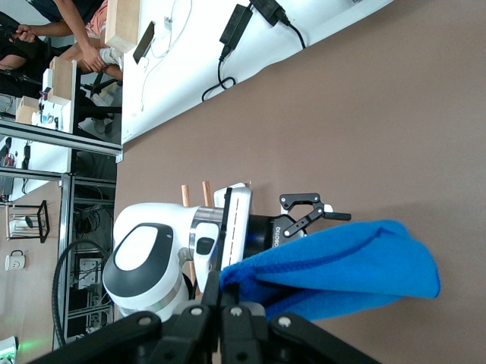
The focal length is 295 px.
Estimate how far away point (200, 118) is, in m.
0.88
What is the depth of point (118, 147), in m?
1.18
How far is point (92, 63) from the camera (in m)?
1.77
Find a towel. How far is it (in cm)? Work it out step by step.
Position in the image: (342, 265)
Edges: (320, 231), (336, 316)
Size in pixels = √((336 - 320)² + (316 - 231)²) = 86 px
Actual size ≈ 5.4 cm
Distance = focal length × actual size / size in pixels = 295 × 5.4 / 86 = 18.5 cm
